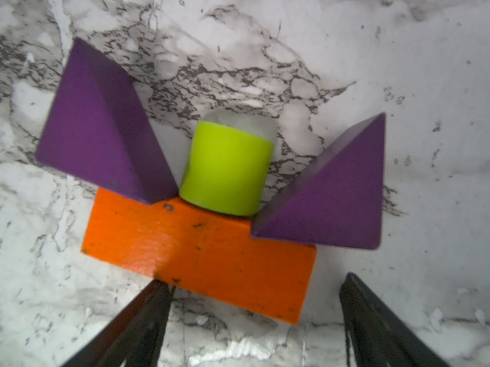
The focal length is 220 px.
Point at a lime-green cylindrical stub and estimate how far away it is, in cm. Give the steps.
Position in the image: (227, 170)
Opposite edges: (188, 160), (264, 179)
Size in the image = √((264 - 188)² + (179 - 160)²) = 78 px
Real size ≈ 3.1 cm
Depth = focal length × real size / size in the image = 220 × 3.1 / 78 = 8.7 cm
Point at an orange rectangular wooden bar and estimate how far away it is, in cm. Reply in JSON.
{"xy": [197, 256], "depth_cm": 8.5}
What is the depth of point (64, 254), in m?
0.101
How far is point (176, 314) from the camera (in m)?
0.099
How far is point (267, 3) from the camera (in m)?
0.101
